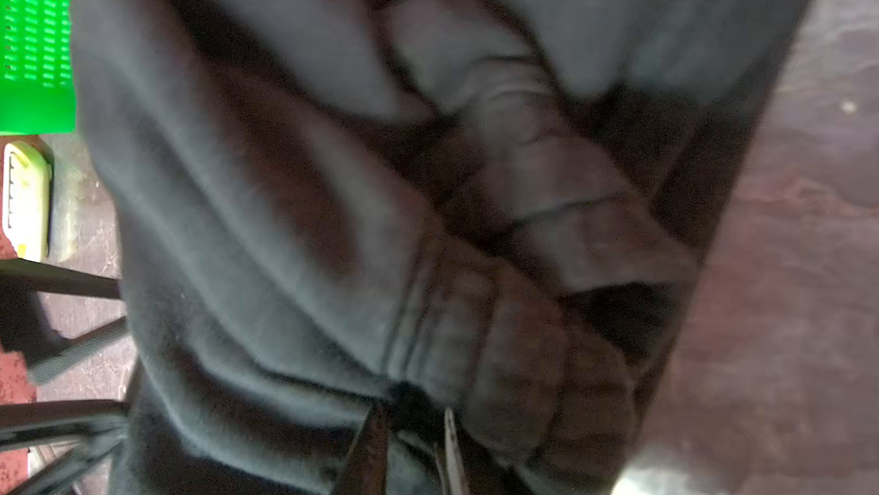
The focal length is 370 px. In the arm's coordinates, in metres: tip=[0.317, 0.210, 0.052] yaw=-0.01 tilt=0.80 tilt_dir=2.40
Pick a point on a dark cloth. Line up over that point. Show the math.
Dark cloth: pixel (412, 56)
Where the gripper would land: (406, 427)
Error right in the picture ≈ 0.008 m
Error up in the picture ≈ 0.086 m
Picture right, in the arm's axes = (cos(yaw), sin(yaw)) = (cos(-0.01), sin(-0.01)) = (1.000, -0.010)
Picture up, in the arm's axes = (-sin(yaw), cos(yaw)) = (0.010, 1.000)
Move = error right * picture right + error up * picture up = 0.008 * (1.000, -0.010) + 0.086 * (0.010, 1.000) = (0.009, 0.086) m
New position = tip + move = (0.317, 0.210) + (0.009, 0.086) = (0.326, 0.296) m
Distance to move = sqrt(0.009^2 + 0.086^2) = 0.086 m
Lined up already (within 0.02 m)? 0.086 >= 0.02, so no
